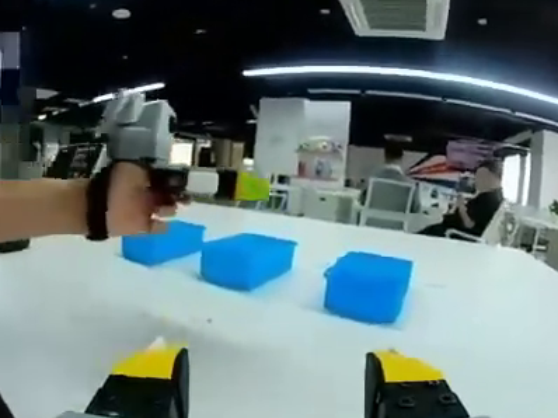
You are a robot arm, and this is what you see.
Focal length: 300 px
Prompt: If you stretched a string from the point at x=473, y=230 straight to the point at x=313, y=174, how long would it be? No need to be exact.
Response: 2.6 meters

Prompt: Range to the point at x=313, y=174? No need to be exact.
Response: 4.2 meters

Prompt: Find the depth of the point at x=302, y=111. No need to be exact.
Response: 4.5 meters

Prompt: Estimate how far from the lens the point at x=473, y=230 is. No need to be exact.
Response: 1.9 meters

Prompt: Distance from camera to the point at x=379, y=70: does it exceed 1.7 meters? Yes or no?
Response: yes

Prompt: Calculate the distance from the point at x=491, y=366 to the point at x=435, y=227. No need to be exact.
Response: 2.3 meters

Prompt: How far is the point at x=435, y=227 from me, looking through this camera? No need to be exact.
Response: 2.3 meters

